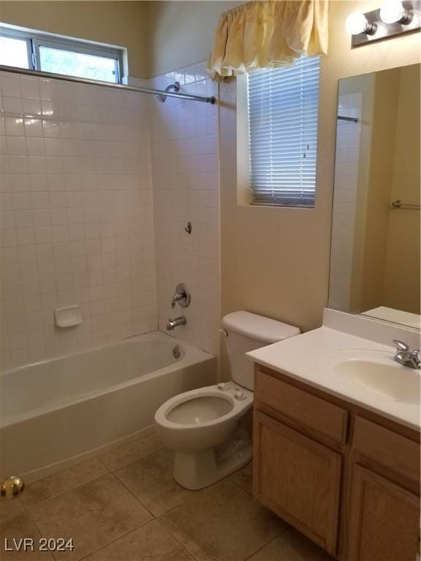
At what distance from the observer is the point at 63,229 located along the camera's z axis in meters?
2.71

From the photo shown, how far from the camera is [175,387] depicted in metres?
2.63

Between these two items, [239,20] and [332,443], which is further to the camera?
[239,20]

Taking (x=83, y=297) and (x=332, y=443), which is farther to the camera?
(x=83, y=297)

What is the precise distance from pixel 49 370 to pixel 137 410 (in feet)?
2.18

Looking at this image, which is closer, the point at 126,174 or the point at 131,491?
the point at 131,491

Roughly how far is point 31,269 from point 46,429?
96 cm

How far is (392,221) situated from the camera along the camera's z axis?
1.72m

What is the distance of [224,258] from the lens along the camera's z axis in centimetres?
256

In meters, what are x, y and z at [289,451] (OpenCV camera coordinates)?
(0.31, 0.67, 1.68)

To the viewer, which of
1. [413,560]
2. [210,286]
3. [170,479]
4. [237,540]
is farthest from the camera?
[210,286]

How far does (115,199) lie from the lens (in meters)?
2.90

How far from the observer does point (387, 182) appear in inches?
67.6

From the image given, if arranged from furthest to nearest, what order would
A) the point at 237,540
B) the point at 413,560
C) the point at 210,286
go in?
the point at 210,286 → the point at 237,540 → the point at 413,560

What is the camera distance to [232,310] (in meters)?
2.58

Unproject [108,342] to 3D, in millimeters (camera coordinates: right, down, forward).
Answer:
(-719, 441, 3025)

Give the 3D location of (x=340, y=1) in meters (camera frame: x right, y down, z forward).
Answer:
(0.52, -1.12, 1.72)

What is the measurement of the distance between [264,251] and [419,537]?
141 centimetres

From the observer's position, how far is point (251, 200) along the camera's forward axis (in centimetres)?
246

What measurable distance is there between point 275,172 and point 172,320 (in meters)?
1.22

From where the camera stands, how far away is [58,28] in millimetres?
2510

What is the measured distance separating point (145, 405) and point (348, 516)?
1364 millimetres

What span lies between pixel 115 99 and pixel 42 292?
1.33 metres
